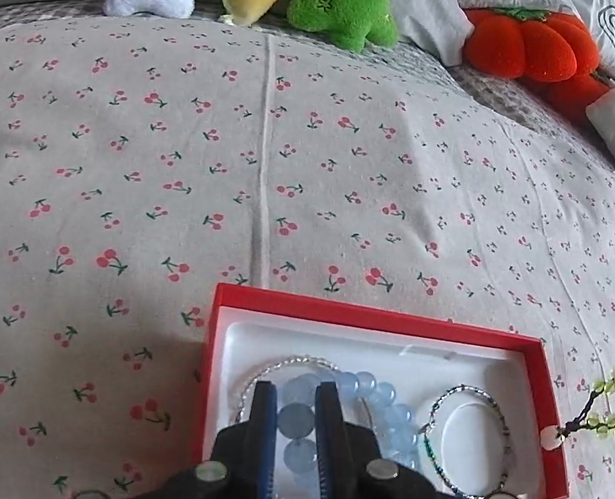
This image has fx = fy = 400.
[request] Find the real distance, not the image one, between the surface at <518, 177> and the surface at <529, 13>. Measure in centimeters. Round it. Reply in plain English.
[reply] The distance of the surface at <518, 177> from the surface at <529, 13> is about 56 cm.
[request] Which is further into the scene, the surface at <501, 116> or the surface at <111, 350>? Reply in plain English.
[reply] Looking at the surface at <501, 116> and the surface at <111, 350>, the one further back is the surface at <501, 116>.
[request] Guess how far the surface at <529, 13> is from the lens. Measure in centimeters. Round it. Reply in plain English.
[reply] The surface at <529, 13> sits 64 cm from the camera.
